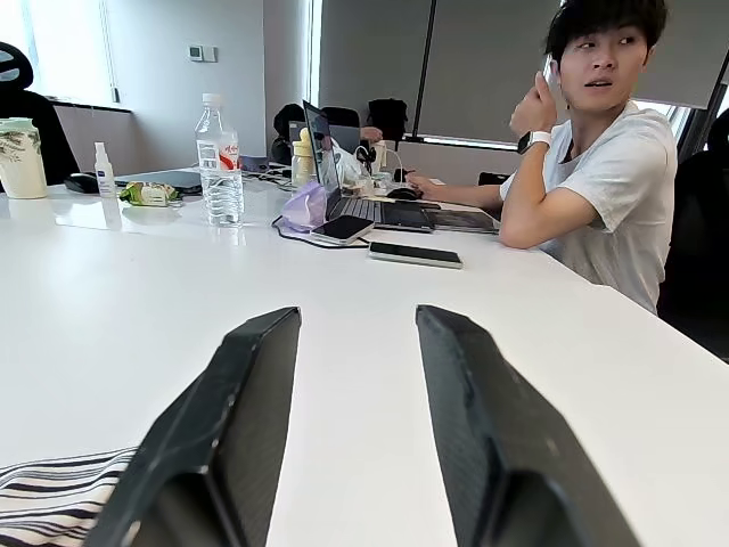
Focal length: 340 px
- the sleeve seen at (619, 176) maximum length: 7in.
- true width of the sleeve seen at (619, 176): 5in.
